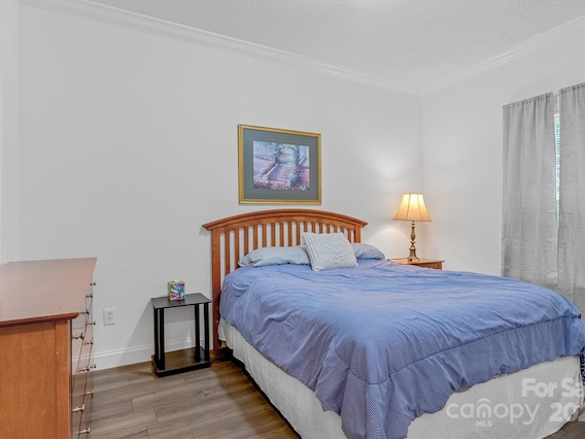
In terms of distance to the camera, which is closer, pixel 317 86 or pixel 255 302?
pixel 255 302

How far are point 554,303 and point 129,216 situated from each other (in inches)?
112

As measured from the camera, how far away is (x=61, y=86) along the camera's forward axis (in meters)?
2.65

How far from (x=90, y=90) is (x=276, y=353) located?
7.71 ft

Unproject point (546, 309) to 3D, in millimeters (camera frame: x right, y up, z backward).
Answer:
(1287, -457, -1815)

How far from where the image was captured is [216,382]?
2.49m

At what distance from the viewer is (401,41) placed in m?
3.27

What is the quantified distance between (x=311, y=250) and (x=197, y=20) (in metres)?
2.08

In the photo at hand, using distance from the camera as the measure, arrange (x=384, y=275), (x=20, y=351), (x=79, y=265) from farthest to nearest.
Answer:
(x=384, y=275)
(x=79, y=265)
(x=20, y=351)

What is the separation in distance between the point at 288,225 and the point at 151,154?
4.47 feet

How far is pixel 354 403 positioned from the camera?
128cm

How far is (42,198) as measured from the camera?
2582 millimetres

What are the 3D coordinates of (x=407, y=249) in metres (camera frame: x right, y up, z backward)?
(1.38, -0.36, -4.32)

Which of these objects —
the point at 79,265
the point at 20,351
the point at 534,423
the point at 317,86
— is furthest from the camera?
the point at 317,86

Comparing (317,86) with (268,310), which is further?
(317,86)

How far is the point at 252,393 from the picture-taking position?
2329 millimetres

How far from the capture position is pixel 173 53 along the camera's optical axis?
3030 millimetres

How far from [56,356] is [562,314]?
7.35 feet

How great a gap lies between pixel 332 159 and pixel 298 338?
2.42 metres

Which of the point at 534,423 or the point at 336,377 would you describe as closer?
the point at 336,377

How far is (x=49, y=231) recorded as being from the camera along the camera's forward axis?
8.52 ft

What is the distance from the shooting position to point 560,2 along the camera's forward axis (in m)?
2.65

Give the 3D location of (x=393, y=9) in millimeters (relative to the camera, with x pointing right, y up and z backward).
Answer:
(775, 1598, -2748)
